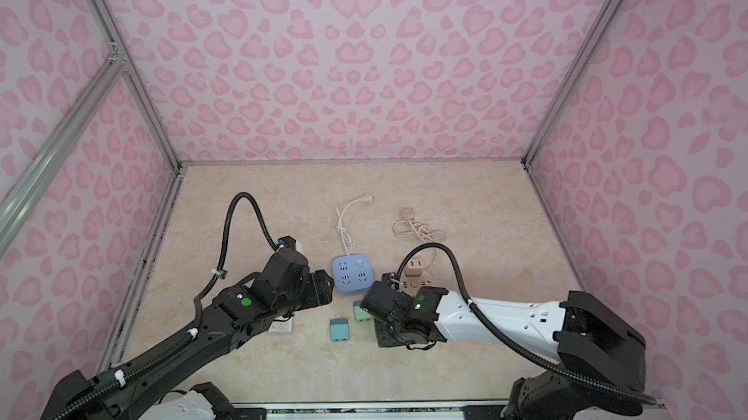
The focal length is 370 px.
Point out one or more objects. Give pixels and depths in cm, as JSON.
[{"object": "teal plug adapter", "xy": [340, 329], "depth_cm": 86.2}, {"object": "pink power strip cable", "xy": [405, 219], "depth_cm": 105.6}, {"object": "white power strip cable", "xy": [365, 198], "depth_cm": 111.2}]
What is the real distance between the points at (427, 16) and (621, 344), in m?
0.78
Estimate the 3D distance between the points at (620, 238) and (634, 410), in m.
0.60
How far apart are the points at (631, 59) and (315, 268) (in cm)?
89.7
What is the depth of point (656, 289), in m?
0.79
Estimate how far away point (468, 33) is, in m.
0.95
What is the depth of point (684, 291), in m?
0.73
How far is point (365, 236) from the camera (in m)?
1.05
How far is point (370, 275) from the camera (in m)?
0.94
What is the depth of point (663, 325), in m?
0.78
